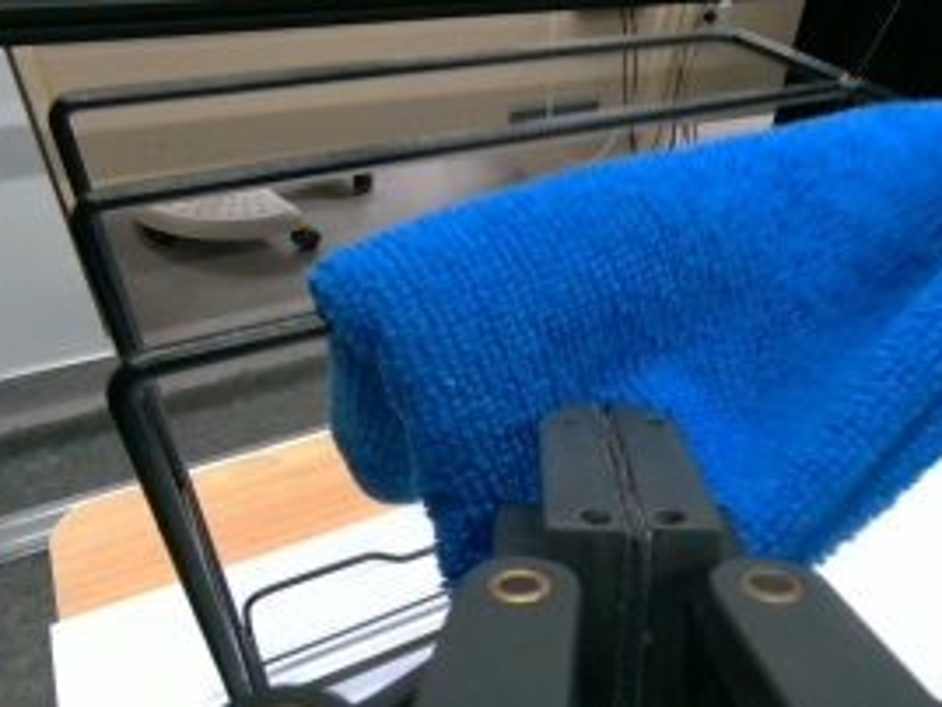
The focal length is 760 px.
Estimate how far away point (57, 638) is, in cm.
34.5
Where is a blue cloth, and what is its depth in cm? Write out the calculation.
Pixel: (807, 285)
Edges: (747, 139), (835, 543)
Apparent span = √((835 - 747)² + (543 - 139)²) = 413 px
Actual span ≈ 6.8 cm
Depth = focal length · actual span / apparent span = 760 · 6.8 / 413 = 12.5 cm
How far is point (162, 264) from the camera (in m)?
1.654
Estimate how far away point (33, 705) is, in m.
0.906
